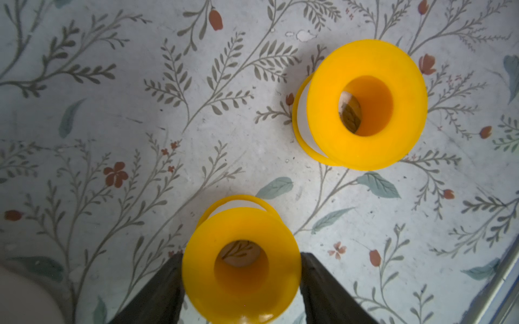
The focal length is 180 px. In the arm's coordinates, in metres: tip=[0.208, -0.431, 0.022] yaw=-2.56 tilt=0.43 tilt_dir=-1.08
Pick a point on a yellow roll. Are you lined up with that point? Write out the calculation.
Yellow roll: pixel (368, 69)
Spot straight below the gripper: (246, 247)
Error right in the picture ~ 0.060 m
Error up in the picture ~ 0.092 m
Picture right, in the arm's axes = (cos(yaw), sin(yaw)) = (cos(-2.56), sin(-2.56)) = (-0.836, -0.549)
Picture up, in the arm's axes = (-sin(yaw), cos(yaw)) = (0.549, -0.836)
Move = error right * picture right + error up * picture up = 0.060 * (-0.836, -0.549) + 0.092 * (0.549, -0.836) = (0.000, -0.110) m
Target = tip + move = (0.208, -0.431) + (0.000, -0.110) = (0.208, -0.541) m
Distance to move = sqrt(0.000**2 + (-0.110)**2) = 0.110 m
Lined up (within 0.02 m)? 0.110 >= 0.02, so no
